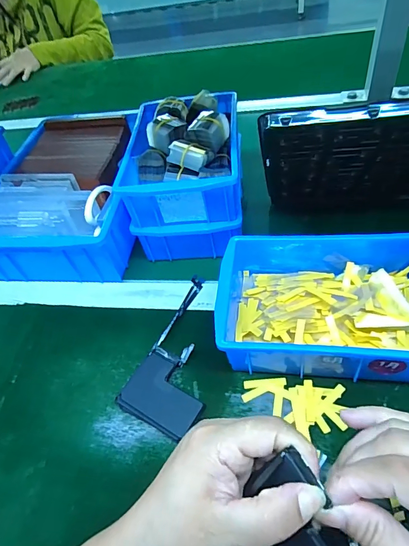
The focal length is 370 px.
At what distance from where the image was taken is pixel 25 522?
1.013 ft

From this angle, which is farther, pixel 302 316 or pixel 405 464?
pixel 302 316

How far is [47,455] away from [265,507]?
0.819ft

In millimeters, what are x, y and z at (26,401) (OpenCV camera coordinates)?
(-181, 131, 379)

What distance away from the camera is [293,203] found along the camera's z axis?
1.663 ft

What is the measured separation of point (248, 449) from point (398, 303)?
236 millimetres

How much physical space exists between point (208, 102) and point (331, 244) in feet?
0.79

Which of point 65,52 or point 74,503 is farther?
point 65,52

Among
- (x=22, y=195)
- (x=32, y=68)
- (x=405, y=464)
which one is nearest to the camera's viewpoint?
(x=405, y=464)

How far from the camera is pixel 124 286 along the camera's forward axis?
0.47 m

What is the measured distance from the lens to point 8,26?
111.1cm

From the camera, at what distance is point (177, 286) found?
451 millimetres

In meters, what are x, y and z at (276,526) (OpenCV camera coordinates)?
(0.033, 0.115, 0.169)

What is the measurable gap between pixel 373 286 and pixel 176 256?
9.08 inches

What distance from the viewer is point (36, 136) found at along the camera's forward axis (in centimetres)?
58.3

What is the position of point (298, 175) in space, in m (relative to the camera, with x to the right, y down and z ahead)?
(0.110, -0.114, 0.436)

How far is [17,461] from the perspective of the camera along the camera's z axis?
339mm

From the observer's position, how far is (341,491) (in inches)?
6.91

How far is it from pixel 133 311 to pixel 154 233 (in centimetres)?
9.5

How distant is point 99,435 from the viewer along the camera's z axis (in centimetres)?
34.7

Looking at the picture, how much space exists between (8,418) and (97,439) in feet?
0.33

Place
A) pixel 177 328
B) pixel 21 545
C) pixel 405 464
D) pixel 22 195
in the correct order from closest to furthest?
pixel 405 464, pixel 21 545, pixel 177 328, pixel 22 195
